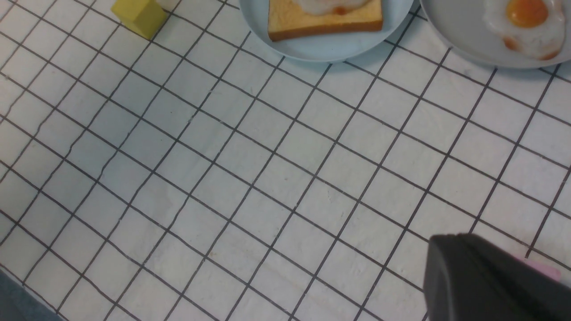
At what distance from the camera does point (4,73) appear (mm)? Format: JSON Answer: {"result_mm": 479}
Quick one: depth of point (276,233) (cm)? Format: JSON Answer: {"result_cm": 38.3}
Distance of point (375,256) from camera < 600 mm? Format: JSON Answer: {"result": true}
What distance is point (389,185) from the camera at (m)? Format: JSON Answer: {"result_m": 0.380}
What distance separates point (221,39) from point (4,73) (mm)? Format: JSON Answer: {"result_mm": 266}
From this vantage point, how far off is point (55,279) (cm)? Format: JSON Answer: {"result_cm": 40.3}
